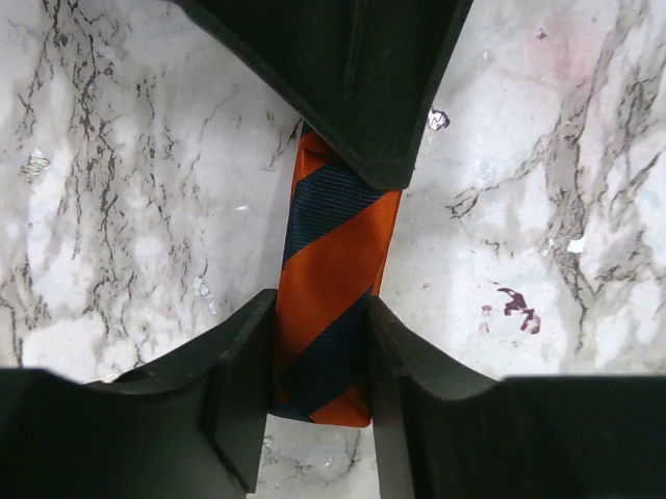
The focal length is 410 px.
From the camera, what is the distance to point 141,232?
14.4 cm

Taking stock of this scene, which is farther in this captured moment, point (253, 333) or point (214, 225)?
point (214, 225)

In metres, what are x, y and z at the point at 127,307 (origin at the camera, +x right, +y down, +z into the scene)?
(-0.076, 0.019, 0.147)

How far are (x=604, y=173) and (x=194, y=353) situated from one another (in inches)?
6.41

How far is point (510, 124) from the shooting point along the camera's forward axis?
0.152 meters

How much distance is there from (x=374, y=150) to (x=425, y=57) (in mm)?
27

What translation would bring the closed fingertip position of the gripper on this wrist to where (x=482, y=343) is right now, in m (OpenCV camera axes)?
(0.065, 0.017, 0.015)

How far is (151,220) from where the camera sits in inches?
5.67

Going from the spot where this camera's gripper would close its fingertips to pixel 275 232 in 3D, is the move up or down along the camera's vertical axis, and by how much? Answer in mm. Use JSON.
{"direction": "up", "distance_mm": 27}

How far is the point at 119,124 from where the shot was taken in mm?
138

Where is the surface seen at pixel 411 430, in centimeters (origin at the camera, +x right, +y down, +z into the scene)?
(1.1, 2.6, 6.1)

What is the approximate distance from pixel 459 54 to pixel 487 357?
0.384 feet

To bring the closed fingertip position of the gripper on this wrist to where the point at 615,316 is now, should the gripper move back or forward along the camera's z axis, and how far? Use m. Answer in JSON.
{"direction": "forward", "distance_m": 0.019}

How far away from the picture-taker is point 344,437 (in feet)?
0.537

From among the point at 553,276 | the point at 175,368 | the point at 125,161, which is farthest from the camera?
the point at 553,276

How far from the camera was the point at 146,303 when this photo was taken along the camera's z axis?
14.8 cm

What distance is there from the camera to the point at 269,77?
0.308 ft

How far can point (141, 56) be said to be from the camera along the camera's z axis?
13.6 centimetres

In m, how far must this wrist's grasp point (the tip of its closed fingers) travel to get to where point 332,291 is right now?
0.032

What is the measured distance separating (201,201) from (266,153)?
0.029 m

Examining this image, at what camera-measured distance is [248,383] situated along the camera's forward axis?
0.326ft

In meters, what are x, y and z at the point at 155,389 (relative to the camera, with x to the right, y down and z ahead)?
(-0.028, 0.021, 0.063)

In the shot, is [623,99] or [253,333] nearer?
[253,333]

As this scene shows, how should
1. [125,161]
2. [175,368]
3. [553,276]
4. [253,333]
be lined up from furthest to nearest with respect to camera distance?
1. [553,276]
2. [125,161]
3. [253,333]
4. [175,368]

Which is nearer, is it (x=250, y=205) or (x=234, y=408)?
(x=234, y=408)

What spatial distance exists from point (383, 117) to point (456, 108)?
53 millimetres
